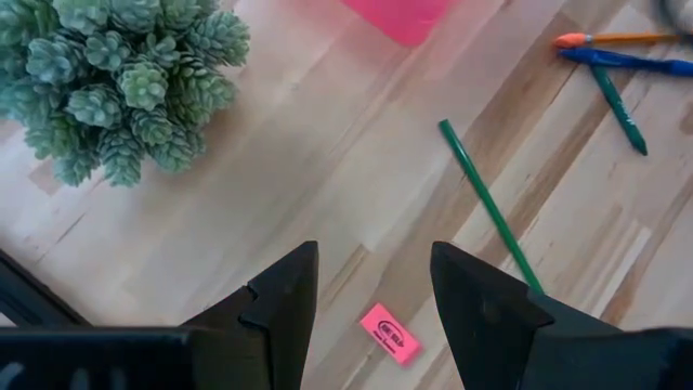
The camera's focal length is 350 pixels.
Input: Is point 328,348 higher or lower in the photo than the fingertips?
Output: lower
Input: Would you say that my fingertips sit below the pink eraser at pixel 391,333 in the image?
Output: no
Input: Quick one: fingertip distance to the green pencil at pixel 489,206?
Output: about 0.206 m
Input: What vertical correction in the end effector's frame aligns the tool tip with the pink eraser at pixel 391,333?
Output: 0.133 m down
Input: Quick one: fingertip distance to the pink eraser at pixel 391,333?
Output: about 0.180 m
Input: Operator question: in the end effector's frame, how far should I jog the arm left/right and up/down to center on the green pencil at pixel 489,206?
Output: 0.104 m right / 0.049 m down
